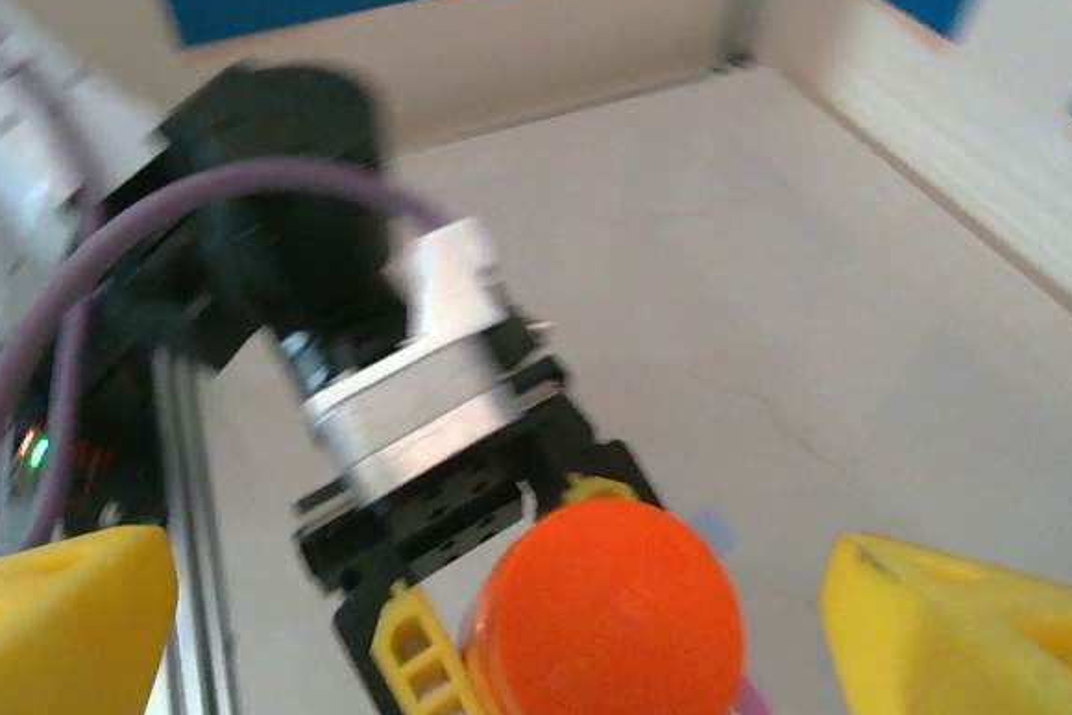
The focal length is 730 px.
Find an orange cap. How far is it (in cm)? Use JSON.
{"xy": [605, 638], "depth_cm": 13.5}
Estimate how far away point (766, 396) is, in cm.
56.4
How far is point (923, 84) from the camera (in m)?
0.701
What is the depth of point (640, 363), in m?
0.588
